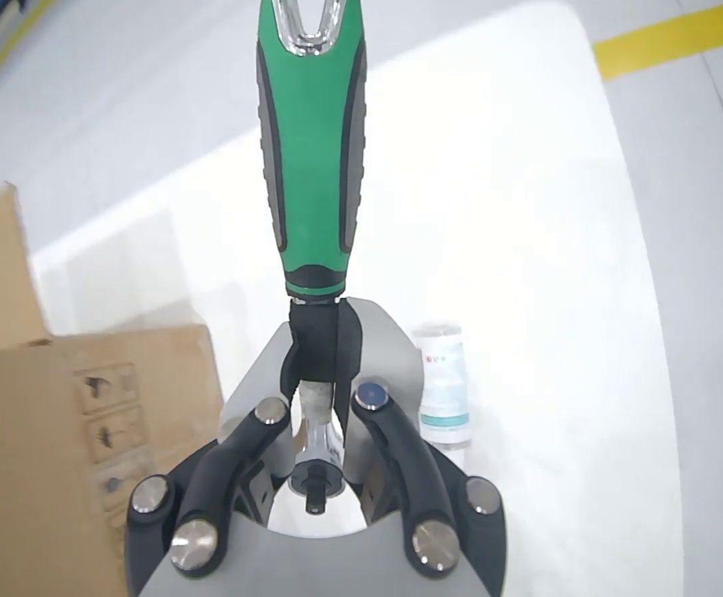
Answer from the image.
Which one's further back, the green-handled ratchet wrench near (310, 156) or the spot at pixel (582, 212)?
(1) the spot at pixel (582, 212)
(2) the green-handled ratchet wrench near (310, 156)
(1)
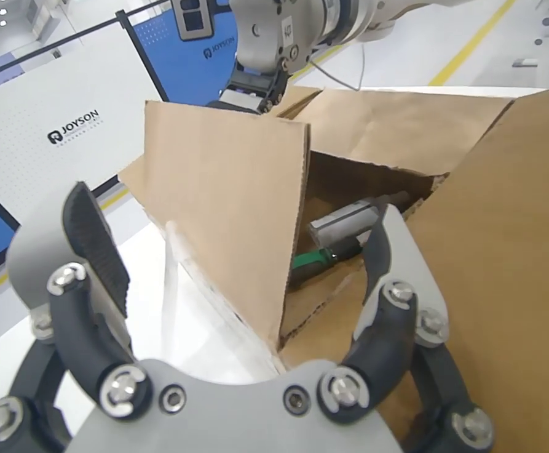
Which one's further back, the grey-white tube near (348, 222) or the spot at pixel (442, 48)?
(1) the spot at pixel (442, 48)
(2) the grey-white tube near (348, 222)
(1)
